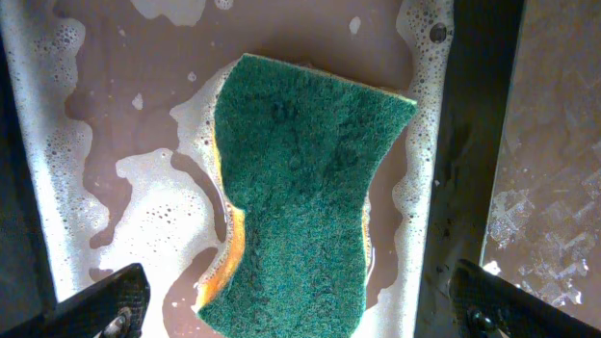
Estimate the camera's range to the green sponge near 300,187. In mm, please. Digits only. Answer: 114
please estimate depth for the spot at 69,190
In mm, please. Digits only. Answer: 138
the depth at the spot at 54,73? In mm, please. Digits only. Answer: 126
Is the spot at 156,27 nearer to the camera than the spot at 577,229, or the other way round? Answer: spot at 156,27
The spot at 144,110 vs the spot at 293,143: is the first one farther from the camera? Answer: Yep
